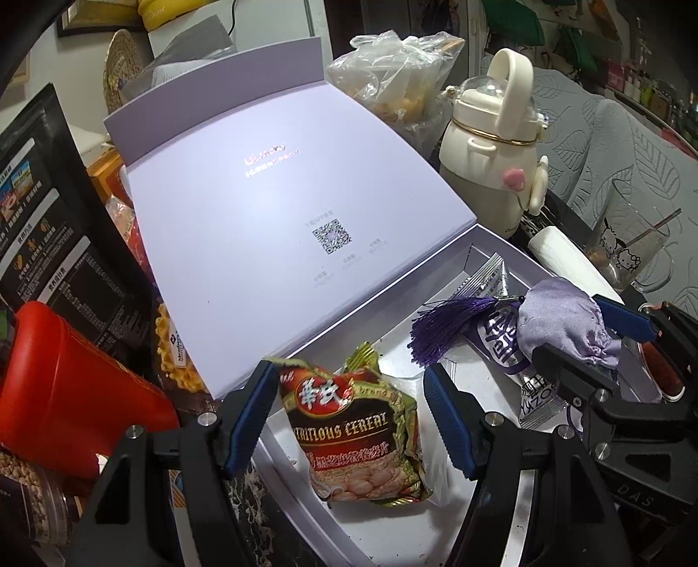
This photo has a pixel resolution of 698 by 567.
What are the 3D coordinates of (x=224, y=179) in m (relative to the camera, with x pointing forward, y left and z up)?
(0.165, 0.088, 0.083)

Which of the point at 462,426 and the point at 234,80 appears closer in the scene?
the point at 462,426

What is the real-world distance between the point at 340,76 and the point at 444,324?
267mm

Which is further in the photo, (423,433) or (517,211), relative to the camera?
(517,211)

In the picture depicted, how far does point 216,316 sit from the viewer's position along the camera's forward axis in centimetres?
13.9

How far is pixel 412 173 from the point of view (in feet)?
0.62

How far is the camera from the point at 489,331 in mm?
163

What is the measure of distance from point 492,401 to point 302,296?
0.15 meters

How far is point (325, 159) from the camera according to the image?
18.1cm

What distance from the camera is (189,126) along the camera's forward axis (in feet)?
0.57

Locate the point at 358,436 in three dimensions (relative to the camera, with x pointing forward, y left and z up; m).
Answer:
(0.098, -0.004, -0.057)

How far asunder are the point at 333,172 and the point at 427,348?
143 millimetres

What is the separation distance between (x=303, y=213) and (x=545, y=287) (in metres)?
0.16

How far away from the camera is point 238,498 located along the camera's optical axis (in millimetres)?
138

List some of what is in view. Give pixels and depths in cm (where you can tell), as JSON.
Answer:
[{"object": "silver-purple sachet", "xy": [515, 349], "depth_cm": 14.7}, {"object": "open lilac gift box", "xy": [441, 284], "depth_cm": 20.9}, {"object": "lilac embroidered pouch", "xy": [562, 327], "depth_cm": 11.2}, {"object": "red canister", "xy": [65, 387]}, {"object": "brown cereal packet", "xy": [356, 429], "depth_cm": 9.9}]

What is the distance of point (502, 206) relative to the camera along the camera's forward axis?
0.20m

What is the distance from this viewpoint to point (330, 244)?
16.2cm

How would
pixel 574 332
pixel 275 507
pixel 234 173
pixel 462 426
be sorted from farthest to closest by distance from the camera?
pixel 234 173 > pixel 275 507 > pixel 574 332 > pixel 462 426
